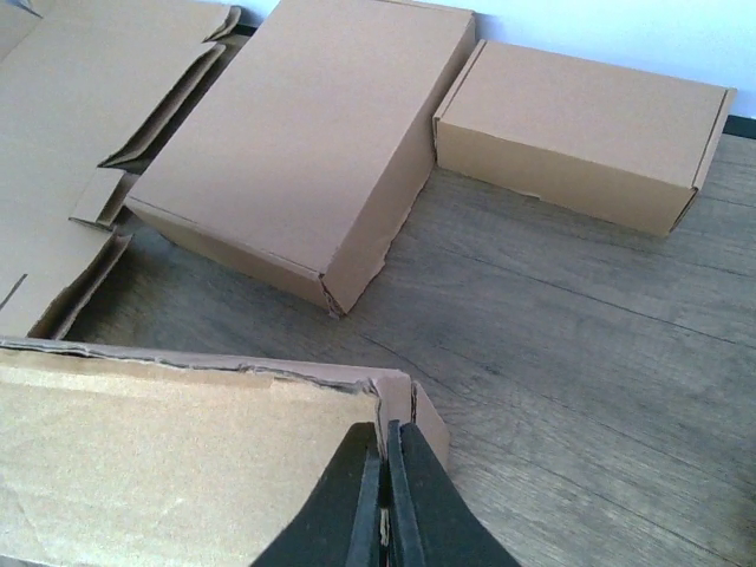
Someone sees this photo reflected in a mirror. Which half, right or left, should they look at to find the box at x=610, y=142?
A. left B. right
A
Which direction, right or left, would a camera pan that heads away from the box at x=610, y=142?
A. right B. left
B
